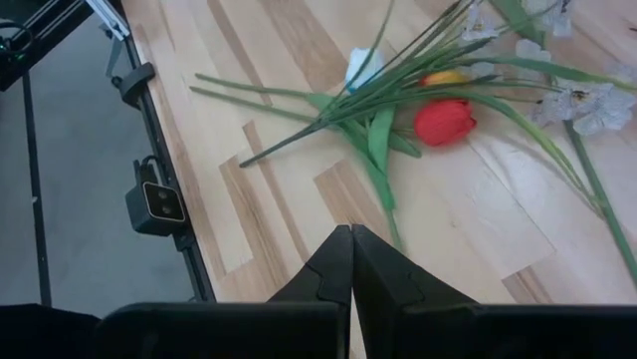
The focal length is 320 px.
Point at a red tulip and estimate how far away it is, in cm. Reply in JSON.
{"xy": [444, 119], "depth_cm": 25.3}
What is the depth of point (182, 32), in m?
0.44
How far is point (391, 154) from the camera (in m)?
0.29
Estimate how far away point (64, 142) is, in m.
1.89
